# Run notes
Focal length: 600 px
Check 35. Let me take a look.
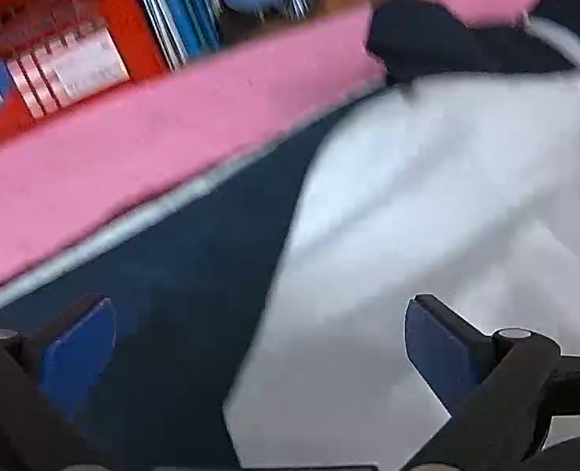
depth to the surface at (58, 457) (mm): 66
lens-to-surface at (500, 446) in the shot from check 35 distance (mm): 69
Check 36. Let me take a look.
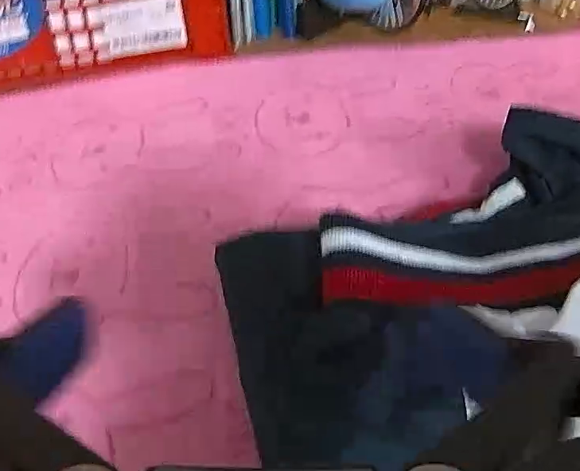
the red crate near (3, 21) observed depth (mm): 366
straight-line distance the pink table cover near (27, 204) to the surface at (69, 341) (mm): 209
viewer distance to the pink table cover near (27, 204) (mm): 308
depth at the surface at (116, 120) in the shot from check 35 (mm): 404
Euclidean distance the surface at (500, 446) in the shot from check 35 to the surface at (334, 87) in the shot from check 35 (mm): 293
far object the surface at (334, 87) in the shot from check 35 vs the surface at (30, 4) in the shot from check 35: surface at (30, 4) in the shot from check 35
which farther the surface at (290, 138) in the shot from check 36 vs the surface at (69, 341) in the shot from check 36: surface at (290, 138) in the shot from check 36
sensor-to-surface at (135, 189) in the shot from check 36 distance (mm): 312
